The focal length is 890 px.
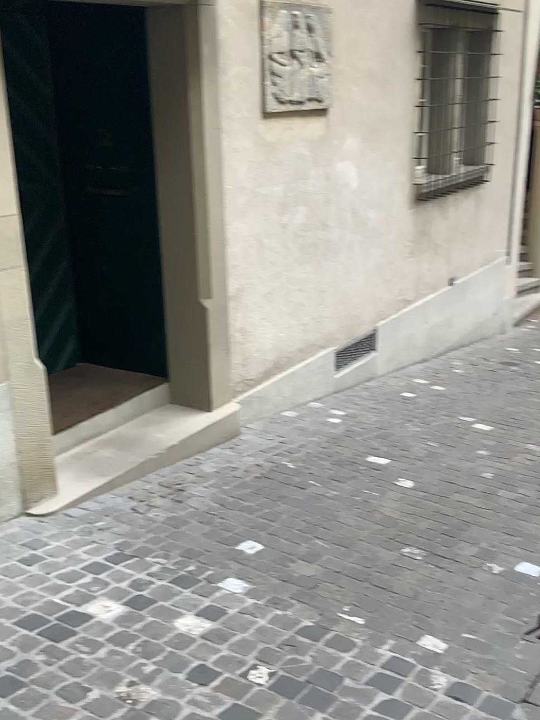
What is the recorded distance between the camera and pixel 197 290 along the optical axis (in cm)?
486

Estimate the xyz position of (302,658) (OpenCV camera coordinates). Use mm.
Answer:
(106, 970, 2857)

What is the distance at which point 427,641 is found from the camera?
9.93 ft

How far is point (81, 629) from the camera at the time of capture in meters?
2.93

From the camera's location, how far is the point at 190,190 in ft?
15.5

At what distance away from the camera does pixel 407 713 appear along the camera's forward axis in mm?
2606

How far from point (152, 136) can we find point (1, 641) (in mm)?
2934

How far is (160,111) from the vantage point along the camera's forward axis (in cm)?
476

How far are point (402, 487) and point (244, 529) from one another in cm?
101

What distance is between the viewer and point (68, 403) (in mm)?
4861

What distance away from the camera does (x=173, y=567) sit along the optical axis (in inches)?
136

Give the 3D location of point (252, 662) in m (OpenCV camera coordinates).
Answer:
(-0.06, 0.97, 2.81)

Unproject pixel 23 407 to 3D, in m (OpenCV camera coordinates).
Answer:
(-1.05, 0.20, 3.79)

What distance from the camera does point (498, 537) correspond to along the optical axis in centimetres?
396
